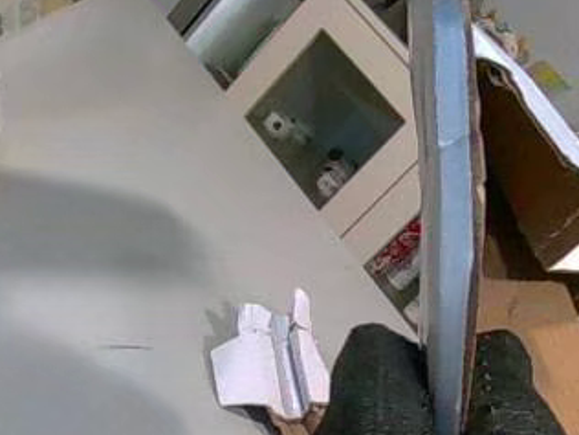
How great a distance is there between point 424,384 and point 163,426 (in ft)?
0.937

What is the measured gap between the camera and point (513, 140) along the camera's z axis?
14.4cm

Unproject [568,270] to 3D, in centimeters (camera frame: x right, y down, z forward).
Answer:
(6.3, 1.2, 16.1)

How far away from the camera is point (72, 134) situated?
0.506m

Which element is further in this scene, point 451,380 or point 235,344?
point 235,344

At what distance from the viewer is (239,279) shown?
520 mm

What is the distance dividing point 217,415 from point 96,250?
11.5cm

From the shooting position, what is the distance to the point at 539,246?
14.6 cm

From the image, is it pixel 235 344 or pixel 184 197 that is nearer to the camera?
pixel 235 344

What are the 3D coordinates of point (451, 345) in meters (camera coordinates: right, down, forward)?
(0.017, 0.013, 0.074)

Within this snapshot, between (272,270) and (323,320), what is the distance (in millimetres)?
54

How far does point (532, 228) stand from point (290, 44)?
1.149m

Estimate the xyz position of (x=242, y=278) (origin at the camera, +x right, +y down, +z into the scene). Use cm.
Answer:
(-3.1, 4.2, 52.2)

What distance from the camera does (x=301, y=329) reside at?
0.439 meters

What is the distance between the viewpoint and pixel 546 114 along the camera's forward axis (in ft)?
0.471

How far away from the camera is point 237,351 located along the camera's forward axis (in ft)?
1.358

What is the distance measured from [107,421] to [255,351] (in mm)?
119

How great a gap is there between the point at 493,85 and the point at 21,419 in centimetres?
22.5

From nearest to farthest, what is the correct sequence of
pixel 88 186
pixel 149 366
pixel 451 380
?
pixel 451 380
pixel 149 366
pixel 88 186

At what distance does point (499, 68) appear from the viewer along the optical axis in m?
0.143

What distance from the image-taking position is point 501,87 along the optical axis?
0.465 feet

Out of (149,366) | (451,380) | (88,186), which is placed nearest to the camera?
(451,380)
